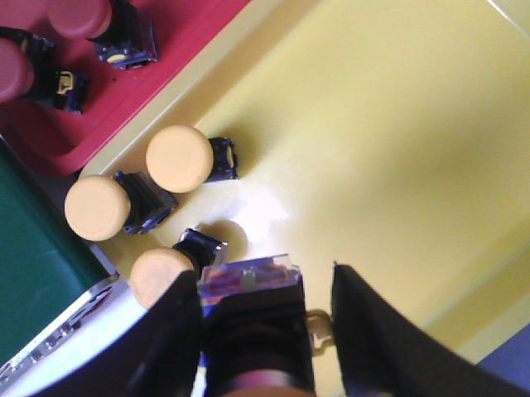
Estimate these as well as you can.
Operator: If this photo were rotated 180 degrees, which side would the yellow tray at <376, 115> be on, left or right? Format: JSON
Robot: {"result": "left"}
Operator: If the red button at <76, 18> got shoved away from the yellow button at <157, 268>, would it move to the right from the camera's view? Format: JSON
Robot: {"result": "no"}
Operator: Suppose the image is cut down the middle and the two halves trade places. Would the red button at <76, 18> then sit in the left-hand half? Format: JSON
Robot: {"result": "no"}
